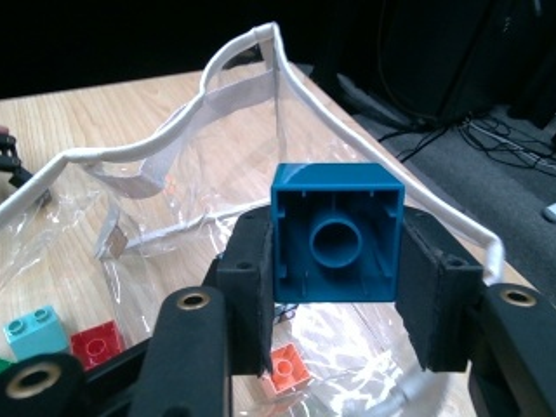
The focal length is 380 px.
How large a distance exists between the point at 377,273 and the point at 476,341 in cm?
3.4

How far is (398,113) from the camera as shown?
1608mm

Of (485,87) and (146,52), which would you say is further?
(485,87)

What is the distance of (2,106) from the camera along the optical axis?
0.489 metres

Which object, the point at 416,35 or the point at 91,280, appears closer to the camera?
the point at 91,280

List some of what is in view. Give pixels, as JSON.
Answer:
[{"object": "blue block", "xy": [337, 231]}]

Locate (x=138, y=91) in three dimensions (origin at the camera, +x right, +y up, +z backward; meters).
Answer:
(-0.196, 0.165, -0.545)

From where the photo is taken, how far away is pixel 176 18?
3.419ft

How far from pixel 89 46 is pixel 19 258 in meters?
0.781

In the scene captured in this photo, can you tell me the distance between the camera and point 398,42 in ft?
4.602

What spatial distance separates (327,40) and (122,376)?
1.512 meters

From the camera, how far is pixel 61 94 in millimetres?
519

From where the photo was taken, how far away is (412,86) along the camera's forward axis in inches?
58.76

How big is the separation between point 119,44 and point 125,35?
2.9cm

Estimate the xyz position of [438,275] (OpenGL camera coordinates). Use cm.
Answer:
(3.0, -1.3, -6.9)

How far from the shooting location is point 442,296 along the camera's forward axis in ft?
0.225

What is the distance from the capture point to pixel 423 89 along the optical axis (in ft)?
4.849

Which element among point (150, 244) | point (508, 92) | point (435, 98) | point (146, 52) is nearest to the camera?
point (150, 244)
